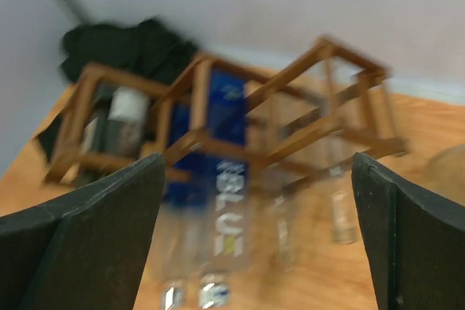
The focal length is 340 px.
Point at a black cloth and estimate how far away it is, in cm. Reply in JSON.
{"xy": [142, 49], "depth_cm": 69.8}
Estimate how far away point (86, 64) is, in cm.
67.7
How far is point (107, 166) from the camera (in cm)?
40.3
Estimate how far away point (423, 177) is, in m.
0.424
